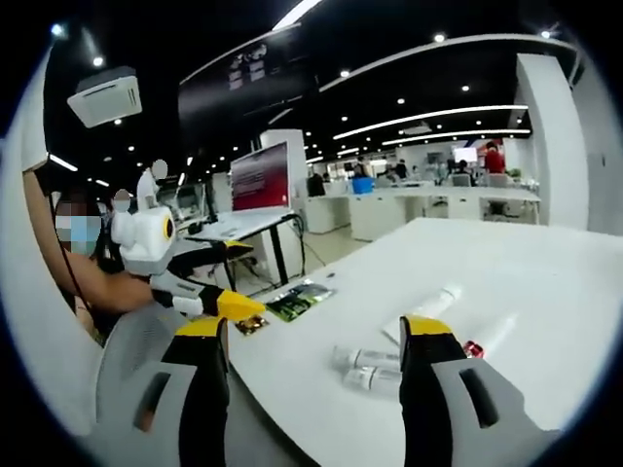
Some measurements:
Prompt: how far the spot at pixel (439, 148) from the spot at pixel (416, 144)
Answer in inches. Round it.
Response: About 27 in

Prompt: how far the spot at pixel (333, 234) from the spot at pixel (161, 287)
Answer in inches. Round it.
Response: About 146 in

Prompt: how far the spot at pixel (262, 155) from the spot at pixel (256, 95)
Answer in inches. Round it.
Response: About 9 in

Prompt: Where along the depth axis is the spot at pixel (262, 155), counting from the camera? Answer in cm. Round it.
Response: About 70 cm

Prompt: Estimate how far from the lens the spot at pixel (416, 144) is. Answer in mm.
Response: About 4933 mm

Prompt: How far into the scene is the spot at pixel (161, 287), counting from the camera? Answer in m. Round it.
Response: About 0.16 m

